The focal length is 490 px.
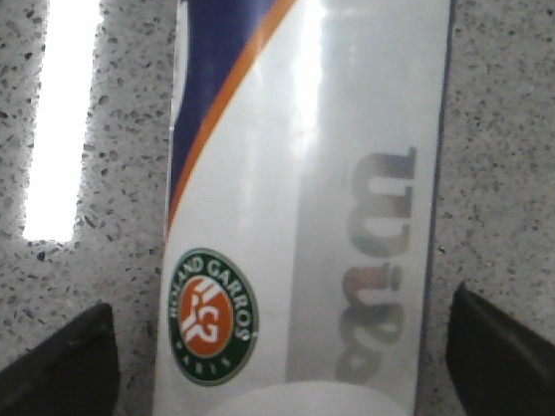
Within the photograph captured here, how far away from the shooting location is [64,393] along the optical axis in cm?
8.9

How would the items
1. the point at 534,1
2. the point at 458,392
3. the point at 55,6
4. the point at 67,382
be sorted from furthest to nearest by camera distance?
the point at 534,1 > the point at 55,6 > the point at 458,392 > the point at 67,382

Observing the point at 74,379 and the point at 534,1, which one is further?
the point at 534,1

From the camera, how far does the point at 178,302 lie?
0.111 meters

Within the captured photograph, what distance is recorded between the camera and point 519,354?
8.6cm

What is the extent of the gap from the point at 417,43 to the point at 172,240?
69mm

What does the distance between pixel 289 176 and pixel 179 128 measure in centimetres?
3.0

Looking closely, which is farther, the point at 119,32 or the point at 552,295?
the point at 552,295

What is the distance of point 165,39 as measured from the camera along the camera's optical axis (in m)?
0.161

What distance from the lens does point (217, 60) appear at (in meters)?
0.102

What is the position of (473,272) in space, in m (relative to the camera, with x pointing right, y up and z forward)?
(0.076, -0.025, 0.193)

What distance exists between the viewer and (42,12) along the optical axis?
152 millimetres

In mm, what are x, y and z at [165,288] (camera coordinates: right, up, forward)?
(-26, -19, 116)

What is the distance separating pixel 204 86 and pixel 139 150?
2.56 inches

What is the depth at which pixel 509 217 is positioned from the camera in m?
0.195

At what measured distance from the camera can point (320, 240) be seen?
101mm

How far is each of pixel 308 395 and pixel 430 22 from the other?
0.274ft

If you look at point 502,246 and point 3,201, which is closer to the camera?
point 3,201

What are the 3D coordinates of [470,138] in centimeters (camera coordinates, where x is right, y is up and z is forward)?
(7.4, 2.7, 18.9)

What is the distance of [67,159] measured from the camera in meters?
0.157

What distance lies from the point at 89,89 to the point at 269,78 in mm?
84

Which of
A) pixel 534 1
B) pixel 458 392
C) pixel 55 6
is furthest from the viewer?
pixel 534 1

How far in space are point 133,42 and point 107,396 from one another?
108mm
